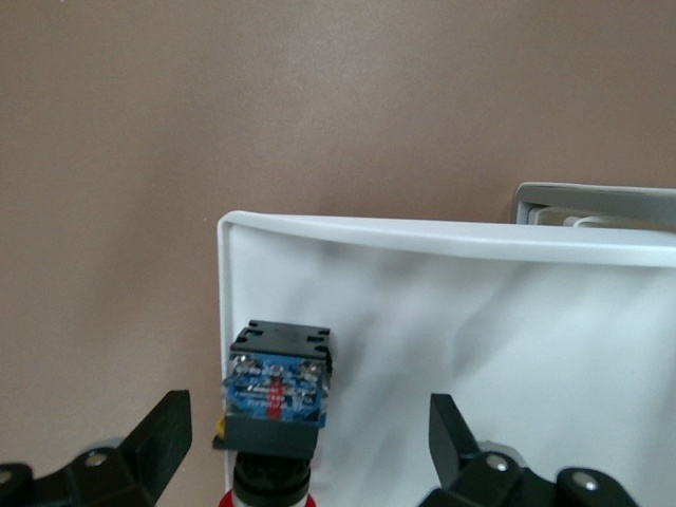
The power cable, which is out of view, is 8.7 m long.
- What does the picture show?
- A black two-fingered gripper is over a white tray or bin on a brown surface, with a black and blue switch-like part with a red base between its fingers.
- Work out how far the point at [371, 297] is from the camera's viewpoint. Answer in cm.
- About 16.4 cm
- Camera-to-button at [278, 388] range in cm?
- About 14.1 cm
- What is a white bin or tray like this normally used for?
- Holding or storing items.
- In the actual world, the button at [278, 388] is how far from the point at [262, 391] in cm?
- About 0.6 cm
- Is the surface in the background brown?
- Yes, the background surface is brown.
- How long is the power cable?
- The power cable is 8.7 m long.
